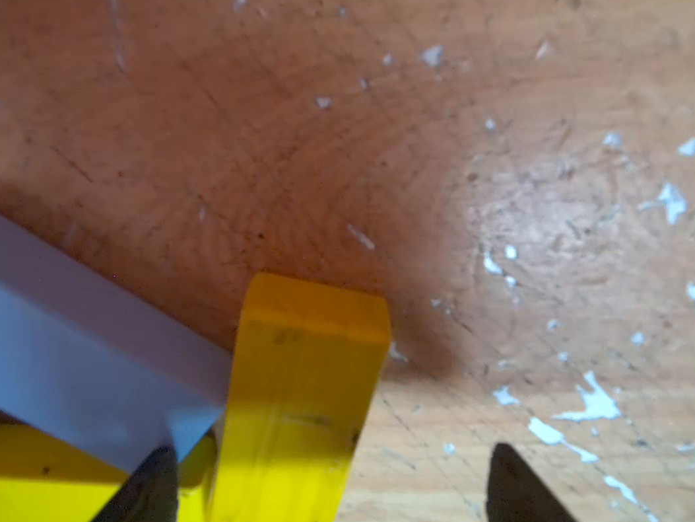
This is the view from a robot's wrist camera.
Prompt: Does a push to the right in the image carry the light blue block near (9, 322) away from or toward the yellow block near (313, 335)?
Response: toward

Prompt: If you cut out the light blue block near (9, 322) and the yellow block near (313, 335) and pasted them in a row keeping their left-to-right order, which would be leftmost, the light blue block near (9, 322) or the yellow block near (313, 335)?
Response: the light blue block

